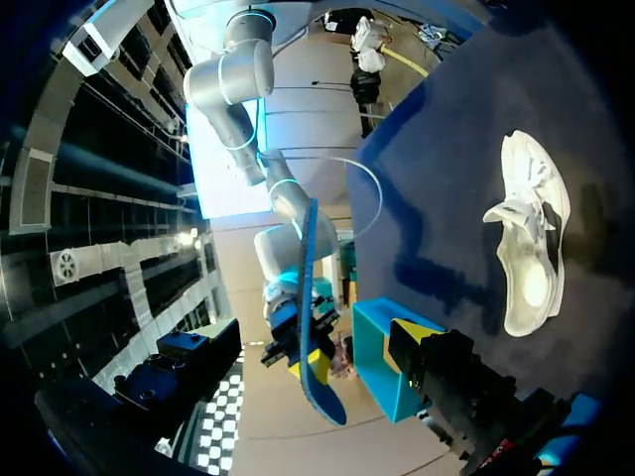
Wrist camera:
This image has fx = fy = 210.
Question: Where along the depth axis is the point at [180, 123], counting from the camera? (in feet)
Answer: 16ft

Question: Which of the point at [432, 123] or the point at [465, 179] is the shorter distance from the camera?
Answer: the point at [465, 179]

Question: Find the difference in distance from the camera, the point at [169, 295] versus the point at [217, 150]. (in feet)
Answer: 10ft

